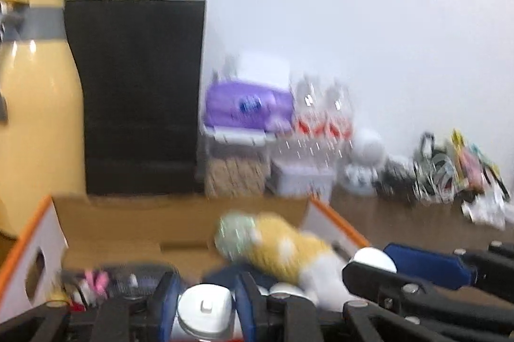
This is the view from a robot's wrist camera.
greater camera distance (the purple tissue pack, the cardboard box @ (72, 233)) = the purple tissue pack
true distance the purple tissue pack @ (232, 103) to the cardboard box @ (72, 233) = 296 mm
the purple tissue pack real-world length = 132 mm
